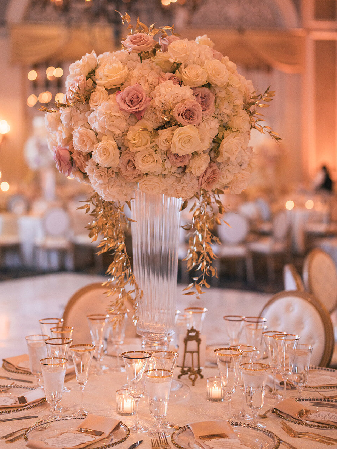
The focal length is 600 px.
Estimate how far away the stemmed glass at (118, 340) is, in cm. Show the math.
Opposite edges: (118, 312), (118, 371)
True size ≈ 20.8 cm
Size in the image = 371 − 312 = 59 px
Depth = focal length × true size ÷ size in the image = 600 × 20.8 ÷ 59 = 211.5 cm
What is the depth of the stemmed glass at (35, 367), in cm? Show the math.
Opposite edges: (32, 334), (40, 386)
True size ≈ 16.1 cm
Size in the image = √((40 − 32)² + (386 − 334)²) = 53 px
Depth = focal length × true size ÷ size in the image = 600 × 16.1 ÷ 53 = 182.3 cm
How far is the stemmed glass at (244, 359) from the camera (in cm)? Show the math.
Opposite edges: (243, 344), (243, 420)
True size ≈ 20.6 cm
Size in the image = 420 − 344 = 76 px
Depth = focal length × true size ÷ size in the image = 600 × 20.6 ÷ 76 = 162.6 cm
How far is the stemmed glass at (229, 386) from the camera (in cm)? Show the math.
Opposite edges: (215, 349), (230, 421)
True size ≈ 19.8 cm
Size in the image = √((230 − 215)² + (421 − 349)²) = 74 px
Depth = focal length × true size ÷ size in the image = 600 × 19.8 ÷ 74 = 160.5 cm
